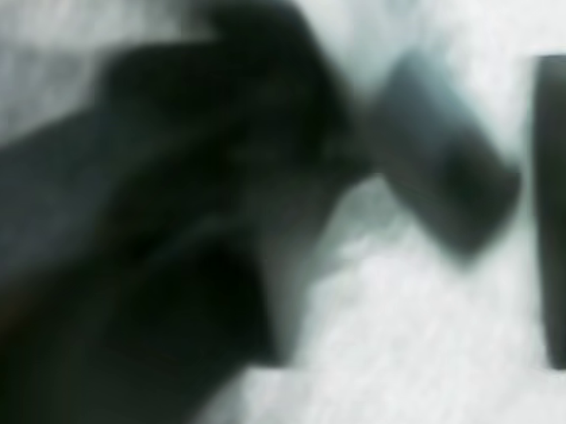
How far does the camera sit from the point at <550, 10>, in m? 0.163 metres
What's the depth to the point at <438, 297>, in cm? 16.7 centimetres
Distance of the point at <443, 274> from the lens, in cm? 16.6 centimetres
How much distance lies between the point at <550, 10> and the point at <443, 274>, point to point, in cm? 6.8 centimetres
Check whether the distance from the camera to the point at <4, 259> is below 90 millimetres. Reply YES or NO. NO
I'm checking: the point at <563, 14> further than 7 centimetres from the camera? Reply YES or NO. YES
